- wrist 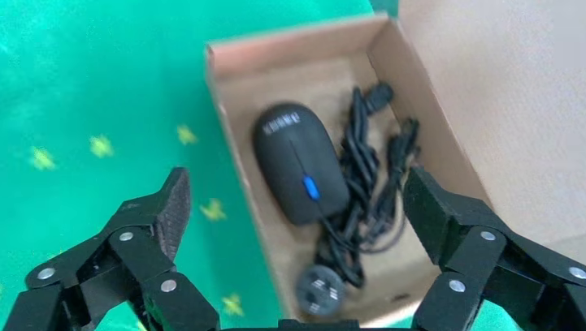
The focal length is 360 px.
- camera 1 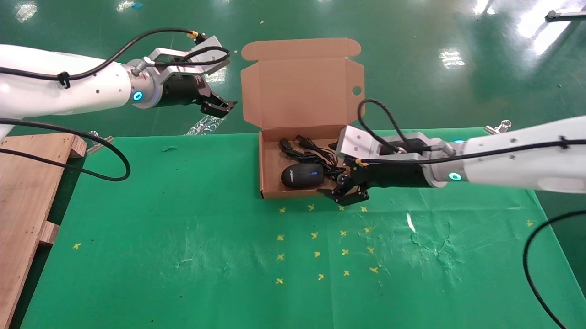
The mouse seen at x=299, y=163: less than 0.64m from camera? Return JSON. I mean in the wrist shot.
{"value": true}
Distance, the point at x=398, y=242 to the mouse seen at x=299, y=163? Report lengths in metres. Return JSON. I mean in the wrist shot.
{"value_m": 0.122}
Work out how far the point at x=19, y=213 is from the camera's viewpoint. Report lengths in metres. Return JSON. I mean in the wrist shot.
{"value_m": 0.247}
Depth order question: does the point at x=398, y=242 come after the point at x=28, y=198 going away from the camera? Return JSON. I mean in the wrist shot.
{"value": true}
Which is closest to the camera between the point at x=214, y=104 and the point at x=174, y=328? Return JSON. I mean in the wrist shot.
{"value": "point at x=174, y=328"}
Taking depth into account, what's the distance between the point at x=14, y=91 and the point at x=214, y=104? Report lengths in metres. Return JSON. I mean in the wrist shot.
{"value_m": 0.159}
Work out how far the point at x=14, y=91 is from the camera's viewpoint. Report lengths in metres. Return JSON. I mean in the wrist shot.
{"value_m": 0.271}
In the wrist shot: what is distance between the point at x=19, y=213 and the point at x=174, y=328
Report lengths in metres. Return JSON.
{"value_m": 0.249}
